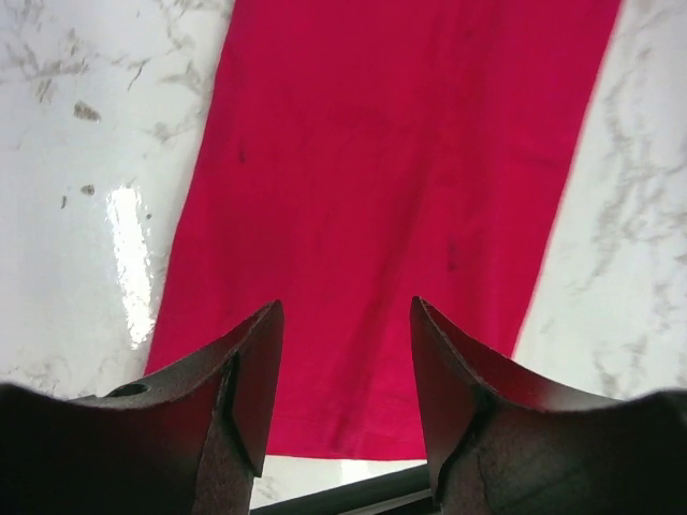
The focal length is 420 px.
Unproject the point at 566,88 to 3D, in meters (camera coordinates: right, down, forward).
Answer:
(0.130, -0.103, 0.250)

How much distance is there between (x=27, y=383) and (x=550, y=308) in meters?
0.29

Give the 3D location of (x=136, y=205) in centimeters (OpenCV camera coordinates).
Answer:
(-9.9, -2.5, 19.5)

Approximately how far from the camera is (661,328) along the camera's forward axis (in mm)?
312

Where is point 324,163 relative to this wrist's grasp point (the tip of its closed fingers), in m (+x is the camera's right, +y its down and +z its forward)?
(-0.011, -0.068, 0.067)

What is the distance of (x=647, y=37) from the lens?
0.873 feet

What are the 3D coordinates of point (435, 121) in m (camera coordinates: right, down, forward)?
(0.047, -0.075, 0.229)

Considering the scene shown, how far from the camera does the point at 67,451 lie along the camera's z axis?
4.1cm

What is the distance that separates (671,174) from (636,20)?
0.344 ft

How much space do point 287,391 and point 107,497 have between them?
0.19 metres

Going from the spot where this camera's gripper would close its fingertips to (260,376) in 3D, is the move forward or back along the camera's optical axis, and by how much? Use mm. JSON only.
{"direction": "back", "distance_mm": 39}

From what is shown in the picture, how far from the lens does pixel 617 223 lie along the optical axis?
0.28 meters

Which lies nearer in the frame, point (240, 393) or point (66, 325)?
point (240, 393)

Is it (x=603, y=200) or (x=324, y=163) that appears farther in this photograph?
(x=603, y=200)

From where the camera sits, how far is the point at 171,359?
20.8cm

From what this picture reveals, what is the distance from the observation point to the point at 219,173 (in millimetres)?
202

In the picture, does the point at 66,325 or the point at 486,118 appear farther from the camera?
the point at 486,118

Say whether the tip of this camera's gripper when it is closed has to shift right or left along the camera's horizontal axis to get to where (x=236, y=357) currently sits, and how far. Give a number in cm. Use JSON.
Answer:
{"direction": "left", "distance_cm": 2.3}

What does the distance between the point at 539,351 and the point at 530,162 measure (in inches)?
4.90

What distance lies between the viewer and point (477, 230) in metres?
0.25

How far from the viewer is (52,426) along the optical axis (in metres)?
0.04

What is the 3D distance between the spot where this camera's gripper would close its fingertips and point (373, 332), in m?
0.09

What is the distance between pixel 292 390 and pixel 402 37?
19.6cm

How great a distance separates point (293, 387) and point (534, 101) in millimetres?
215

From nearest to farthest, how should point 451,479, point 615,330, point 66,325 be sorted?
point 451,479 → point 66,325 → point 615,330

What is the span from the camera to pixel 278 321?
13.6 centimetres

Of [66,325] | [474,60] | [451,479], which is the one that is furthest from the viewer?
[474,60]
